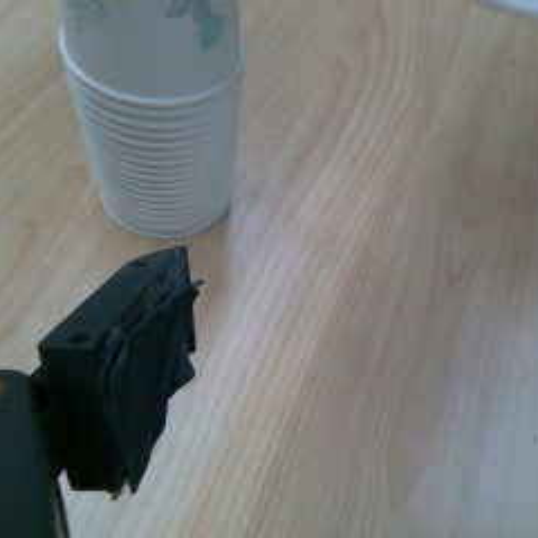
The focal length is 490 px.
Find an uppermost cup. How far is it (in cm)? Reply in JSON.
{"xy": [153, 48], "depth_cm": 16.9}
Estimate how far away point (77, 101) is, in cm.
20.1
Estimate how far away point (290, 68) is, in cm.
35.4
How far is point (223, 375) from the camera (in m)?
0.233
